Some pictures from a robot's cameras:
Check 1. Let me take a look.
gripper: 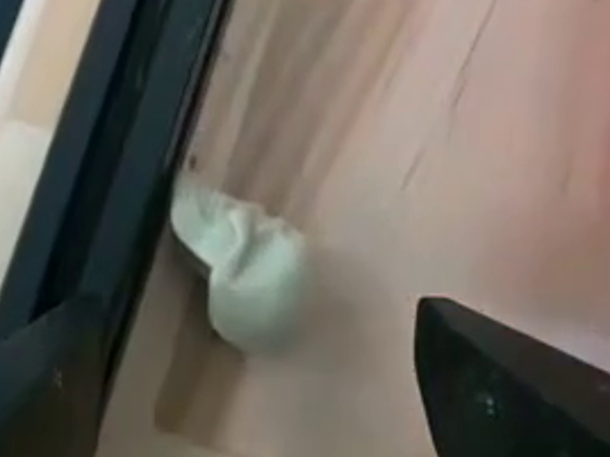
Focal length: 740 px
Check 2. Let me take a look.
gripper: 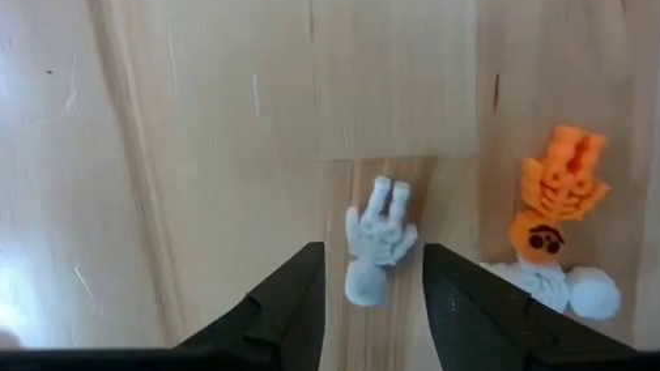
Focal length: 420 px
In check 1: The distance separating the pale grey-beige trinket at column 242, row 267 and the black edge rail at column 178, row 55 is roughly 3.8 cm.
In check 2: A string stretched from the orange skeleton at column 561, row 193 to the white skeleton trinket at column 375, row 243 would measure 4.8 cm.
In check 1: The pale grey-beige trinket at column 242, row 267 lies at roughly 12.6 cm from the camera.
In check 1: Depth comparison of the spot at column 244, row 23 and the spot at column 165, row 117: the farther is the spot at column 244, row 23.
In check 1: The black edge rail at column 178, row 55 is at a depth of 12.5 cm.
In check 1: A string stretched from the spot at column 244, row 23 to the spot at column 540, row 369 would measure 9.0 cm.
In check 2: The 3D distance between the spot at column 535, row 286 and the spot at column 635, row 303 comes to 3.3 cm.
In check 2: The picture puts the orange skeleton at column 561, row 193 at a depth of 10.1 cm.
